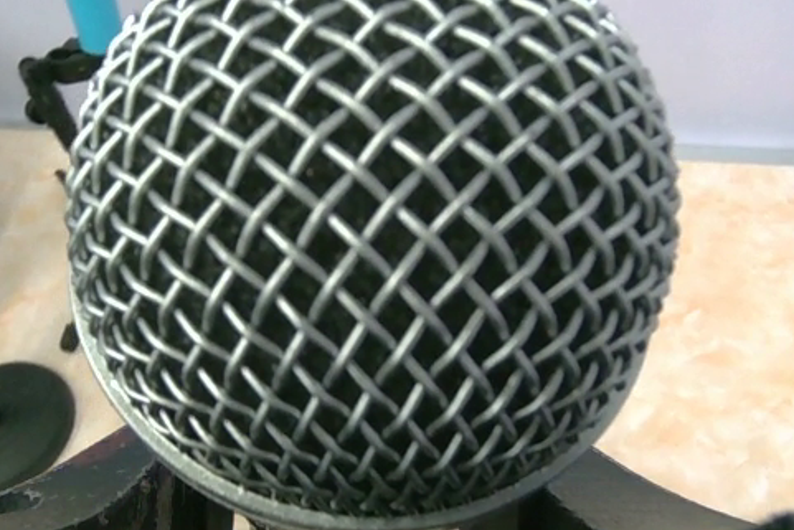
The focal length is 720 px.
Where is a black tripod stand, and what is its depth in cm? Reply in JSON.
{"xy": [2, 426], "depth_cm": 52.5}
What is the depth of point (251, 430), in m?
0.068
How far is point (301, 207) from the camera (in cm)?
6.1
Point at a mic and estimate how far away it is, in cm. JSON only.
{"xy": [377, 198], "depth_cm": 6.1}
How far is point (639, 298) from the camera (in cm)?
7.0
